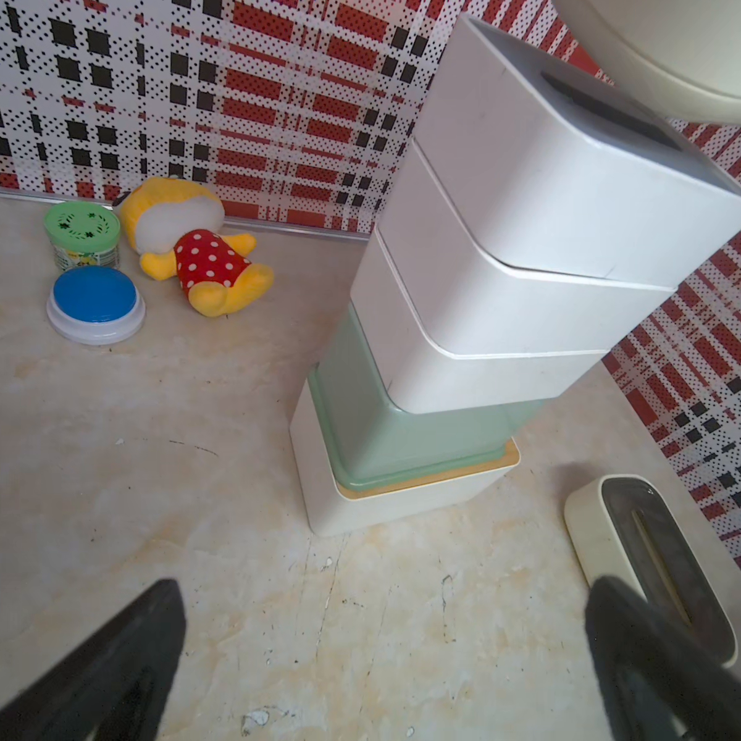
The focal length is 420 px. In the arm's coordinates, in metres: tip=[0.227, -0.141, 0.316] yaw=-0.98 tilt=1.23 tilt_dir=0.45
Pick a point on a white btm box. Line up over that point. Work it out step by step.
White btm box: pixel (581, 191)
Where the gripper would land: (231, 717)
Gap right in the picture ≈ 0.072 m
Gap up in the picture ≈ 0.147 m
Picture right, in the arm's axes = (cos(yaw), sin(yaw)) = (cos(-0.98), sin(-0.98)) = (0.557, -0.830)
Picture up, in the arm's axes = (-sin(yaw), cos(yaw)) = (0.830, 0.557)
Move = gap right * picture right + gap up * picture up = 0.072 * (0.557, -0.830) + 0.147 * (0.830, 0.557) = (0.162, 0.022) m
Target = tip + move = (0.227, -0.141) + (0.162, 0.022) = (0.389, -0.119) m
Distance to move = sqrt(0.162^2 + 0.022^2) = 0.163 m
Lined up to begin with (within 0.02 m)? 0.163 >= 0.02, so no
